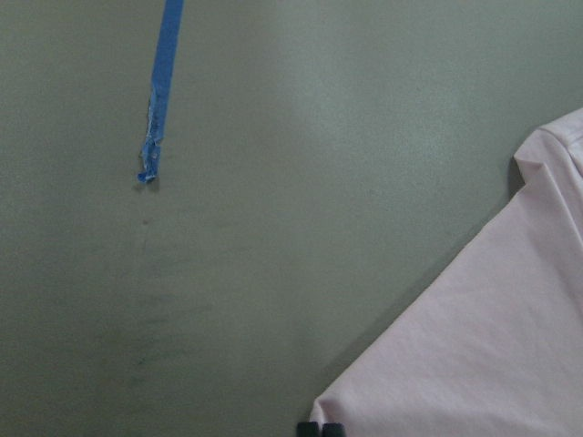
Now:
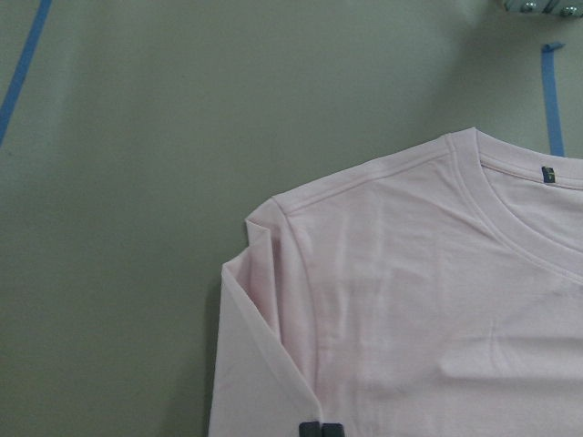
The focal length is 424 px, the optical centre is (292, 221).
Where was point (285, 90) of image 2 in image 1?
[504, 15]
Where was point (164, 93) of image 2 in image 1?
[366, 13]
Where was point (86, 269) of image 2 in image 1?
[329, 222]
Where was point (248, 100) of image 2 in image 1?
[466, 24]
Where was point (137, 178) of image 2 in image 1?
[363, 109]
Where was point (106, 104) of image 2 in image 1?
[299, 23]
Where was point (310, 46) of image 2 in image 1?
out of view
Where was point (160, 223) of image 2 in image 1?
[408, 162]
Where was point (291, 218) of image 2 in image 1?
[572, 152]
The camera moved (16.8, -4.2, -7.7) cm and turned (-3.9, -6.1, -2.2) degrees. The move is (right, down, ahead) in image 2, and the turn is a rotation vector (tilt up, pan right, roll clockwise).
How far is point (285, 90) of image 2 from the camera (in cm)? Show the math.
Match in image 1: (504, 15)
Lens distortion: small
Corrected for the turn = (504, 15) rotated by (3.9, 6.1, 2.2) degrees = (583, -27)
Shift in x = 583 - 285 = 298 px
Pixels from centre = 583 - 292 = 291 px
Depth = (focal length × move right - pixels from centre × move ahead) / shift = (424 × 16.8 - 291 × (-7.7)) / 298 = (7123.2 - (-2240.7)) / 298 = 9363.9 / 298 = 31.4 cm
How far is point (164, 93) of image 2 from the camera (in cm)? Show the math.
Match in image 1: (366, 13)
Lens distortion: small
Corrected for the turn = (366, 13) rotated by (3.9, 6.1, 2.2) degrees = (426, -26)
Shift in x = 426 - 164 = 262 px
Pixels from centre = 426 - 292 = 134 px
Depth = (focal length × move right - pixels from centre × move ahead) / shift = (424 × 16.8 - 134 × (-7.7)) / 262 = (7123.2 - (-1031.8)) / 262 = 8155 / 262 = 31.1 cm
